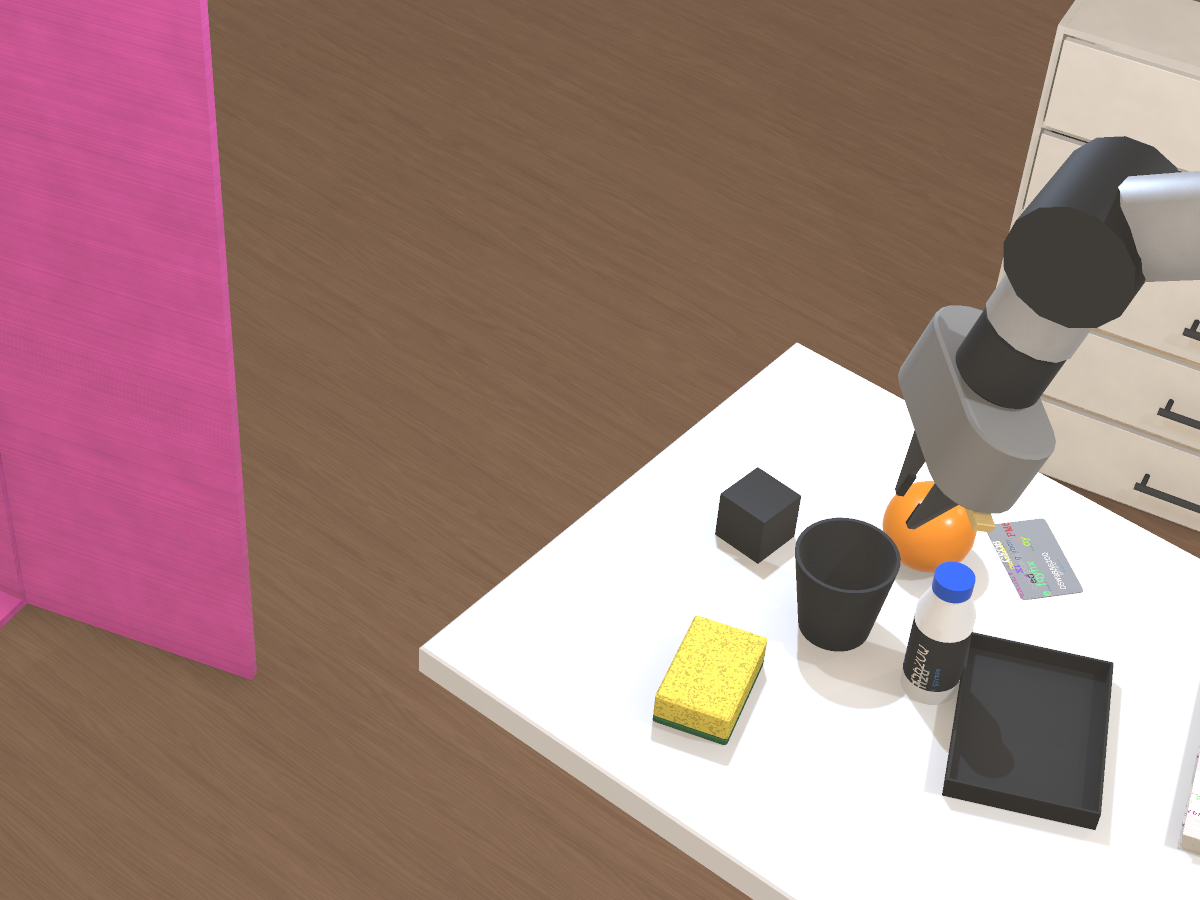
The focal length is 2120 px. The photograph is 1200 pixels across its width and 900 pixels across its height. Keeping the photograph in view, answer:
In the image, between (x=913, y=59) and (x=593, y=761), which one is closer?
(x=593, y=761)

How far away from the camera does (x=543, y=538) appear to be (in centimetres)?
299.2

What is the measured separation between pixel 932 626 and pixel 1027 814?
15.1 centimetres

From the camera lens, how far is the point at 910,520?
124.0 centimetres

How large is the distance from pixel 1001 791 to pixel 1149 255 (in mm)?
578

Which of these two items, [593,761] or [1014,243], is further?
[593,761]

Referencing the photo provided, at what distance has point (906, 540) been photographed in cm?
167.3

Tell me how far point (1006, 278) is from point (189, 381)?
4.853 feet

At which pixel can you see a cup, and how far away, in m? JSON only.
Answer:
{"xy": [846, 567], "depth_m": 1.660}

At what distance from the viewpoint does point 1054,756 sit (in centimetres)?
157.2

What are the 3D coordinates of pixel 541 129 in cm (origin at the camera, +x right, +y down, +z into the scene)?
(-10.4, -56.8, 374.9)

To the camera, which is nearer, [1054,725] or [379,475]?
[1054,725]

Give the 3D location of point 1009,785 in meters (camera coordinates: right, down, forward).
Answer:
(0.300, 0.246, 1.549)

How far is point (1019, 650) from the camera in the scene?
1.638 meters

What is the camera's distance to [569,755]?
5.115 ft

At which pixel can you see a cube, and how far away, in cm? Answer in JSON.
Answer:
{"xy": [757, 515], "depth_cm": 168.1}

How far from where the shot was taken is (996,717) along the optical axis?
159.7 centimetres

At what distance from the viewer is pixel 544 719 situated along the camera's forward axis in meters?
1.573

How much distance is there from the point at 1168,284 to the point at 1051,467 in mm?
387
